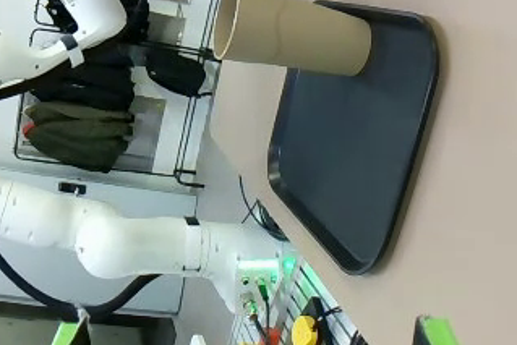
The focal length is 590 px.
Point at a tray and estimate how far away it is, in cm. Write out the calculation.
Position in the image: (344, 153)
Edges: (321, 242), (381, 10)
Size in the image = sqrt((381 - 321)^2 + (242 - 10)^2) = 240 px
Real size ≈ 26.3 cm
Depth = focal length * real size / size in the image = 590 * 26.3 / 240 = 64.7 cm
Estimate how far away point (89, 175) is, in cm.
439.1
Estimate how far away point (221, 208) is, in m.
3.980
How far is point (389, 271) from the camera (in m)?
0.533
